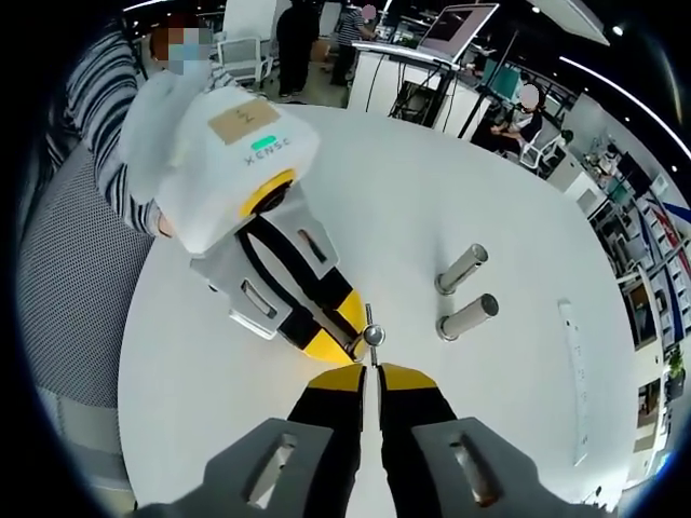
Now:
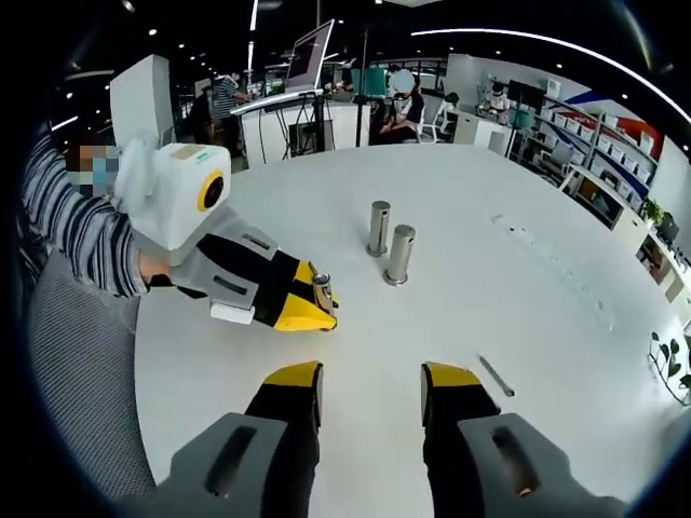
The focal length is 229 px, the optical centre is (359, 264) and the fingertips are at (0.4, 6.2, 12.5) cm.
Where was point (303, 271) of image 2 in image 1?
[352, 307]
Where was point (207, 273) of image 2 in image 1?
[236, 276]
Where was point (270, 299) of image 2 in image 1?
[298, 330]
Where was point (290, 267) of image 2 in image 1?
[339, 293]
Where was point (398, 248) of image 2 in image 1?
[473, 313]
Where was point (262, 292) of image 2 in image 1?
[293, 320]
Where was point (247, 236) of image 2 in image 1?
[304, 234]
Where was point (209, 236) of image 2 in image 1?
[257, 221]
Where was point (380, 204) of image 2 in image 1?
[478, 251]
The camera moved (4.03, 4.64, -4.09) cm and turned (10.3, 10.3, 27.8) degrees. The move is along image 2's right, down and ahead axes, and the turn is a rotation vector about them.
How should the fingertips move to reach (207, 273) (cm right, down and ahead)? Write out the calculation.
In image 1: (236, 276)
Lens distortion: large, but it has little effect on this depth
Corrected for the turn = (236, 276) rotated by (-10.3, -10.3, -27.8) degrees = (205, 399)
Shift in y = 399 - 273 = 126 px
Pixels from centre = 399 - 264 = 135 px
Depth = (focal length × move down - pixels from centre × move ahead) / shift = (229 × 4.64 - 135 × (-4.09)) / 126 = (1062.56 - (-552.15)) / 126 = 1614.71 / 126 = 12.8 cm
Right of the camera ≈ -10.1 cm
Down from the camera ≈ 0.6 cm
From the fingertips = (right, down, depth) - fingertips = (-10.1, 0.6, 12.8) - (0.4, 6.2, 12.5) = (-10.5, -5.6, 0.3) cm
Between the fingers? no
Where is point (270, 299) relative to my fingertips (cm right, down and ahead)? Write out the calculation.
In image 1: (298, 330)
Lens distortion: small
Corrected for the turn = (298, 330) rotated by (-10.3, -10.3, -27.8) degrees = (301, 417)
Shift in y = 417 - 299 = 118 px
Pixels from centre = 417 - 264 = 153 px
Depth = (focal length × move down - pixels from centre × move ahead) / shift = (229 × 4.64 - 153 × (-4.09)) / 118 = (1062.56 - (-625.77)) / 118 = 1688.33 / 118 = 14.3 cm
Right of the camera ≈ -5.9 cm
Down from the camera ≈ 2.3 cm
From the fingertips = (right, down, depth) - fingertips = (-5.9, 2.3, 14.3) - (0.4, 6.2, 12.5) = (-6.3, -3.9, 1.8) cm
Between the fingers? no
